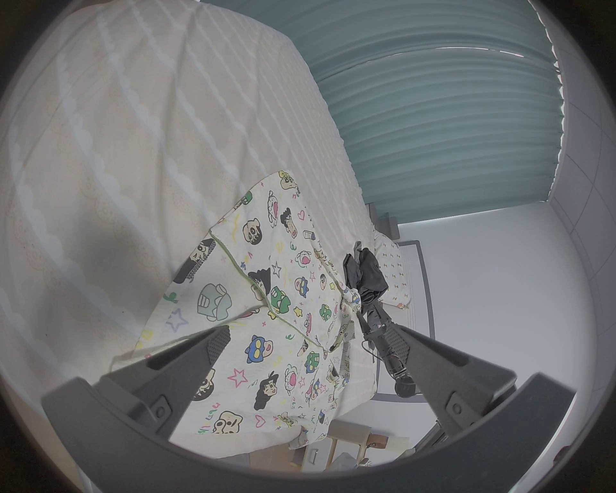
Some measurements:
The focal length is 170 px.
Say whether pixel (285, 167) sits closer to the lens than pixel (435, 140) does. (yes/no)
Yes
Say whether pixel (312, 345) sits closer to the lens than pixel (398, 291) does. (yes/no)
Yes
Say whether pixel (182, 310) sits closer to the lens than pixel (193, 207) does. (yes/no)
Yes
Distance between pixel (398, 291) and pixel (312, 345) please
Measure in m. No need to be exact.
1.20 metres
